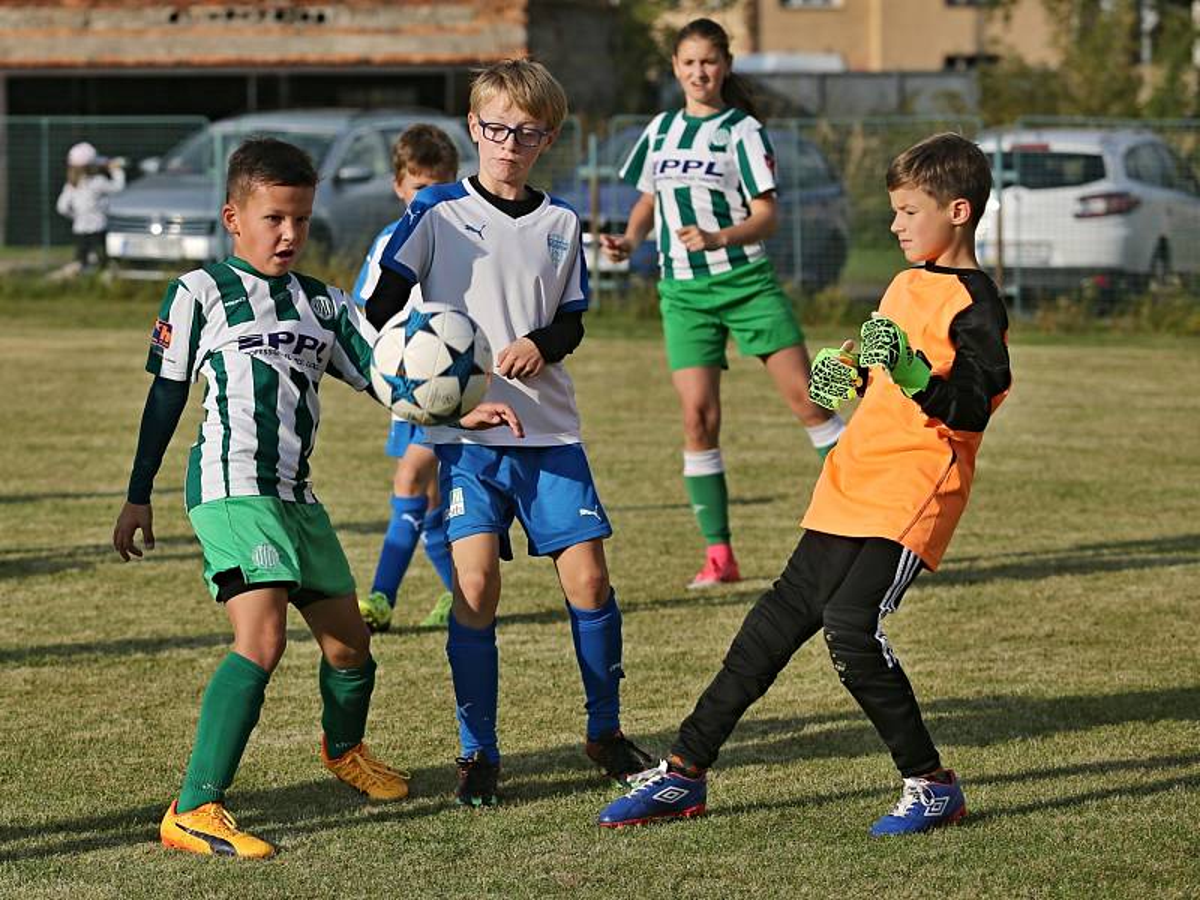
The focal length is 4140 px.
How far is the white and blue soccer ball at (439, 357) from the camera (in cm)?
999.2
